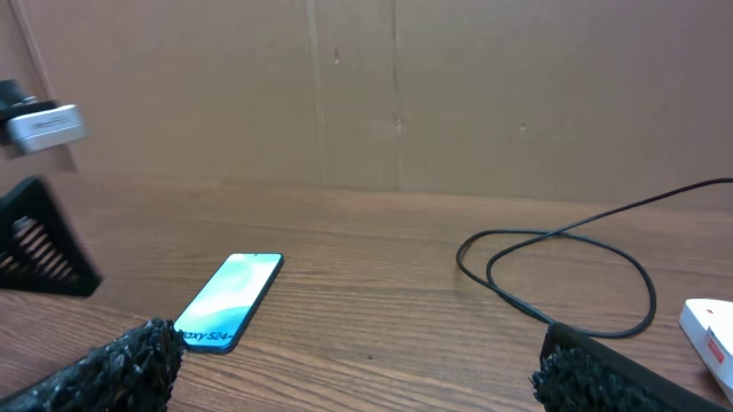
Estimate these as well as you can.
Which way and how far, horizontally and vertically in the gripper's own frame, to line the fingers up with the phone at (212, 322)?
153 millimetres left, 190 millimetres down
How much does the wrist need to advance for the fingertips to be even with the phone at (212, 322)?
about 215 millimetres
